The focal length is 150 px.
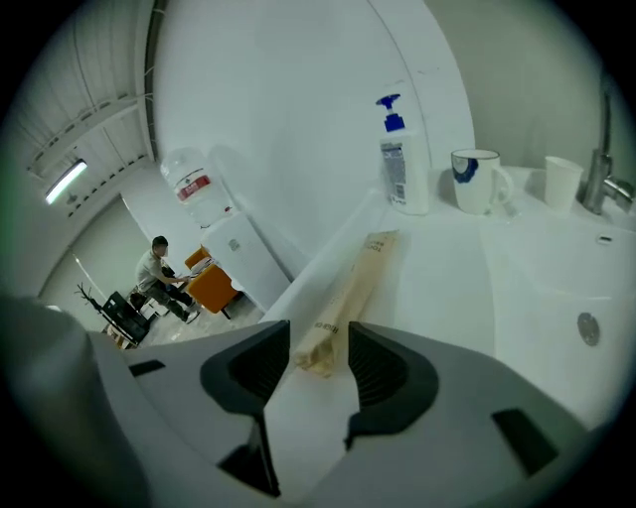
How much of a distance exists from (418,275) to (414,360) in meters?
0.123

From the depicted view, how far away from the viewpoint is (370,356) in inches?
2.72

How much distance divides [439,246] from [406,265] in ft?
0.188

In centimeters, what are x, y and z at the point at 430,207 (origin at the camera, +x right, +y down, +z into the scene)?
(20.3, -7.8, 22.8)

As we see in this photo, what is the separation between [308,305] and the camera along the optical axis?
15.9cm

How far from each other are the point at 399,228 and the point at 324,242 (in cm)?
41.2

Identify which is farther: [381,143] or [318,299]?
[381,143]

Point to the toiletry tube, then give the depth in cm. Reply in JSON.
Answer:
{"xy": [352, 283], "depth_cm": 16.2}

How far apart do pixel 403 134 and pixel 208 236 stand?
87.0 centimetres

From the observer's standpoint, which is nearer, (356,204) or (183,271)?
(356,204)

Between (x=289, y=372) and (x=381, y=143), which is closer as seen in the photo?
(x=289, y=372)

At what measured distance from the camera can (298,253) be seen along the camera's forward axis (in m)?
0.790

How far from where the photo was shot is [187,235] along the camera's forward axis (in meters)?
2.422

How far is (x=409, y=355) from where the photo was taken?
49mm

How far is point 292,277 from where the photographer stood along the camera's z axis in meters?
1.056

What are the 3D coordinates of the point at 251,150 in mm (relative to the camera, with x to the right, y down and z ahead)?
(-265, -404, 506)

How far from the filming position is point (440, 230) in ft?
0.599

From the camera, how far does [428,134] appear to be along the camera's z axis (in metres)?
0.207
